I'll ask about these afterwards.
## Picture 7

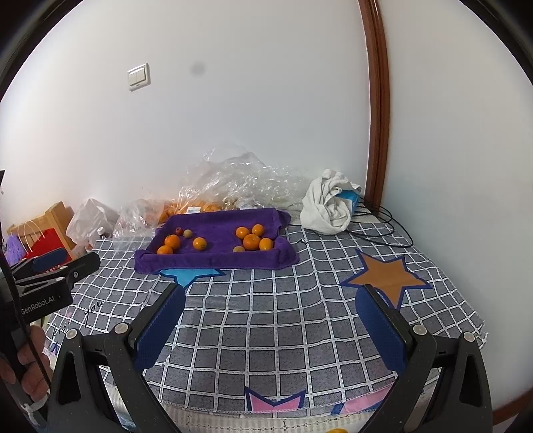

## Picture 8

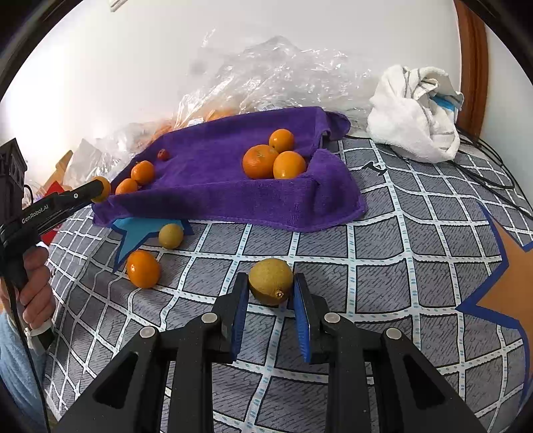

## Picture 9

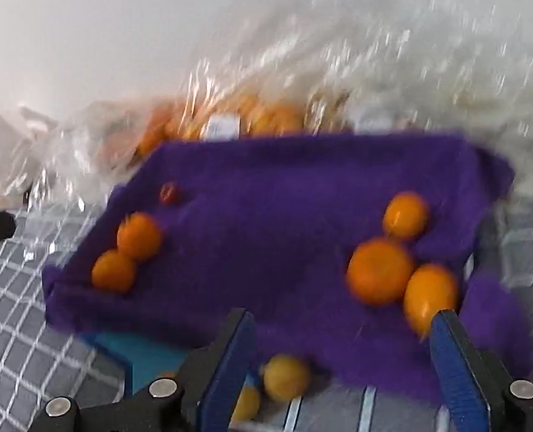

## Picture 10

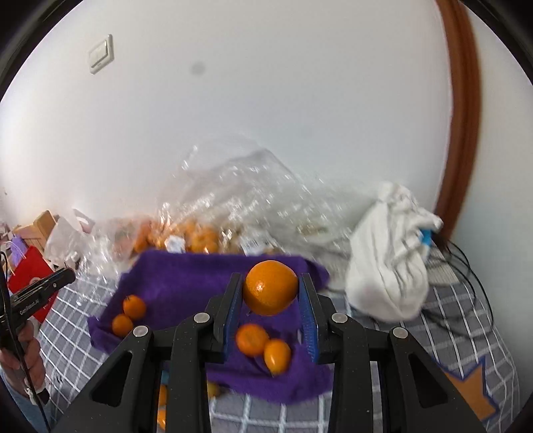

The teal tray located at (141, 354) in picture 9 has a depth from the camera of 0.26 meters.
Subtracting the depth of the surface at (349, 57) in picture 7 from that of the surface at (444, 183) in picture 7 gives -0.12 meters.
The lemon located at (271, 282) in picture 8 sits 0.11 meters from the camera.
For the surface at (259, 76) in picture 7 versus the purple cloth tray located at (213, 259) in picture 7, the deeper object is the surface at (259, 76) in picture 7.
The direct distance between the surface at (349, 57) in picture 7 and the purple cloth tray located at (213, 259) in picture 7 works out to 0.75 meters.
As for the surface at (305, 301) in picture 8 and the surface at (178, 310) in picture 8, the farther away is the surface at (178, 310) in picture 8.
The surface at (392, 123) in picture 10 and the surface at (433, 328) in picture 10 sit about 0.38 meters from each other.
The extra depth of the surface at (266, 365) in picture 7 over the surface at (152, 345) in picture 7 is 0.18 meters.
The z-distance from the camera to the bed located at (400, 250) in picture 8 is 0.12 meters.
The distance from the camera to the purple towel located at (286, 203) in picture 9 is 0.33 meters.
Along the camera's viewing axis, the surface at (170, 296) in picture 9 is 0.29 meters out.
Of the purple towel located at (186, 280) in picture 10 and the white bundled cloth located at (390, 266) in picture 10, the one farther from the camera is the purple towel.
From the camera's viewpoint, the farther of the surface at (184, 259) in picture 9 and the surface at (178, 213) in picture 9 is the surface at (178, 213) in picture 9.
